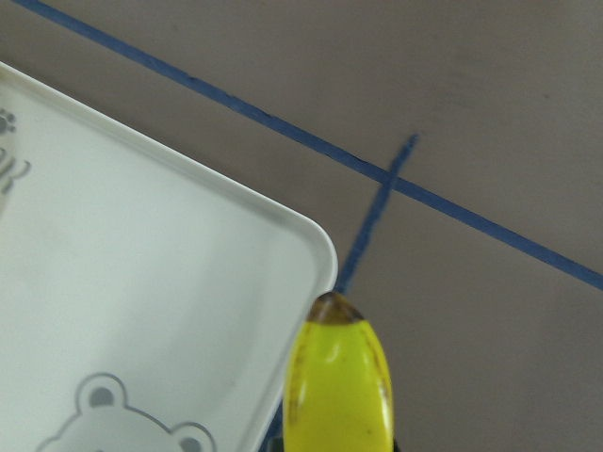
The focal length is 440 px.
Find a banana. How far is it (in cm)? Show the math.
Pixel: (337, 405)
Edges: (286, 371), (388, 371)
Span in pixels = 388 - 286 = 102 px
Actual span ≈ 3.2 cm
Depth = focal length * actual span / span in pixels = 440 * 3.2 / 102 = 13.8 cm
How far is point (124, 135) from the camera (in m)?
0.323
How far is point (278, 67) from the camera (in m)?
0.333
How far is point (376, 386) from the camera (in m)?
0.130
